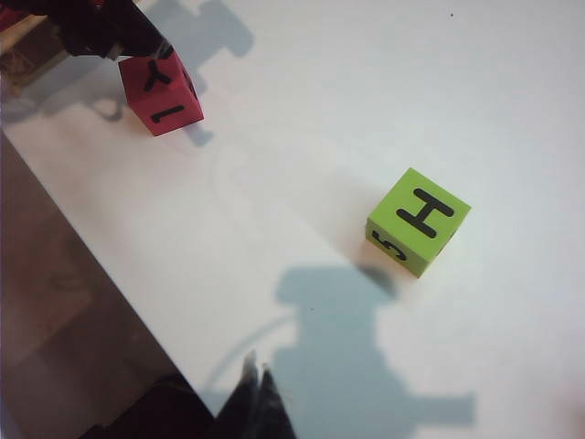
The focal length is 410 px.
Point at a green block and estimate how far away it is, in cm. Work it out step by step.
Pixel: (417, 217)
Edge pixels: (389, 254), (439, 187)
Span in pixels = sqrt((439 - 389)**2 + (254 - 187)**2) = 84 px
Physical span ~ 6.3 cm
Depth = focal length * physical span / span in pixels = 410 * 6.3 / 84 = 30.8 cm
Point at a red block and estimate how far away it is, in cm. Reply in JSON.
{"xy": [161, 96], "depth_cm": 35.5}
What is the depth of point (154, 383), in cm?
103.0
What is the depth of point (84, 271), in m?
1.171
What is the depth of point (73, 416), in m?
1.043
